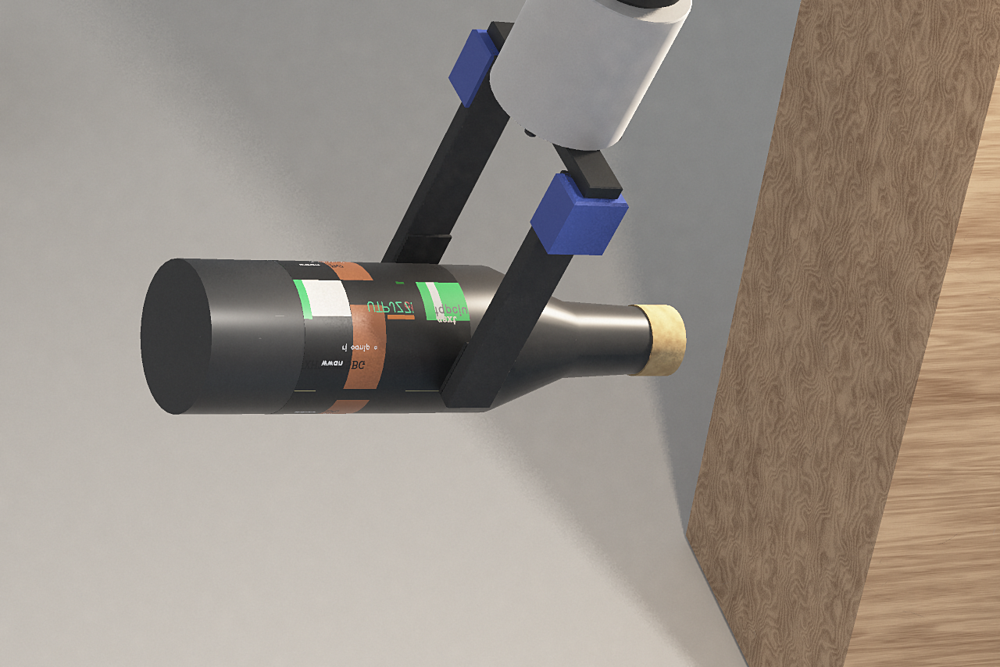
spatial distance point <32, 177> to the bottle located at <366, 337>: 1.78 m
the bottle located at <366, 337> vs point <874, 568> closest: the bottle located at <366, 337>
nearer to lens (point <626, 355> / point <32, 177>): point <626, 355>
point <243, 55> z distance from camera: 3.21 m
